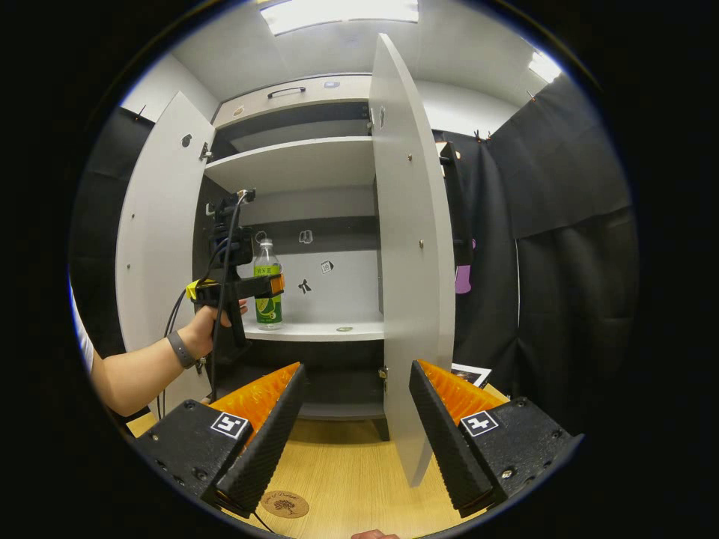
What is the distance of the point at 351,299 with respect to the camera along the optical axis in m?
0.712

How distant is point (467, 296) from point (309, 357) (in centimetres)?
69.3

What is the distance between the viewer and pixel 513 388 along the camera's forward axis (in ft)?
2.731

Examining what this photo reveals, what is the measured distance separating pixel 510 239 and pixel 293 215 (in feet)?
3.139

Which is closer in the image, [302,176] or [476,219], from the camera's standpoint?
[302,176]

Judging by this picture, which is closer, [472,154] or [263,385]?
[263,385]

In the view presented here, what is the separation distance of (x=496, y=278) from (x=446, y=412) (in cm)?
100.5

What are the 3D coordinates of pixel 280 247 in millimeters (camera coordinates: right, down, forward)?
(-259, -86, 717)

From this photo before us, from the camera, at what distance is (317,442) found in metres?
0.366

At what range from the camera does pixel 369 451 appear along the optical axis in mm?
328

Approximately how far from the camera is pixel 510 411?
0.060 m

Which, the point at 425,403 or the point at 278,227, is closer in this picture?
the point at 425,403

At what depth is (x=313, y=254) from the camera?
2.342 ft

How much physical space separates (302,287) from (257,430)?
66.7 centimetres

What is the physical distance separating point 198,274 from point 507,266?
1.197 metres

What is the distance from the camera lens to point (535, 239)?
30.34 inches

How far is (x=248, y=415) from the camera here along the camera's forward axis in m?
0.073

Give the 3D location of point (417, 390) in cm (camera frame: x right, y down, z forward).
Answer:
(3.8, 8.6, 12.1)

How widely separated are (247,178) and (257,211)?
180 mm

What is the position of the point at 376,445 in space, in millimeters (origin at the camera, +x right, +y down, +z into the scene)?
(44, 447, 354)

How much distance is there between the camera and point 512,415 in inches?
2.21

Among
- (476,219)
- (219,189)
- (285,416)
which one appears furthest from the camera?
(476,219)

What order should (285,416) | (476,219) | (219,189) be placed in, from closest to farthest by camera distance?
1. (285,416)
2. (219,189)
3. (476,219)
